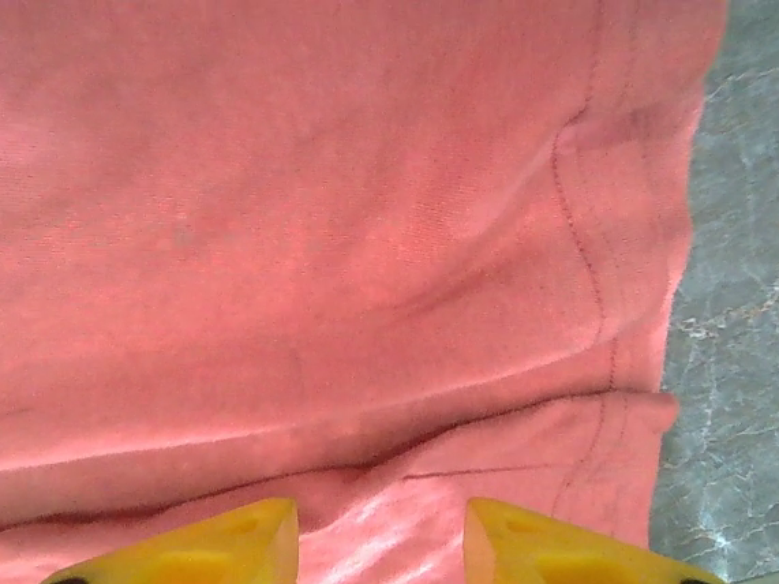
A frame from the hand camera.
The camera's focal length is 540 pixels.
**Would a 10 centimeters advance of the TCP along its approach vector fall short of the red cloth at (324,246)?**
no

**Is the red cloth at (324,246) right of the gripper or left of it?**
left

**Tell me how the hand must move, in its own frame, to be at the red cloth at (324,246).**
left 1.5 centimeters, up 3.2 centimeters, forward 5.6 centimeters

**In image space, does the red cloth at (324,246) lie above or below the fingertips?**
above

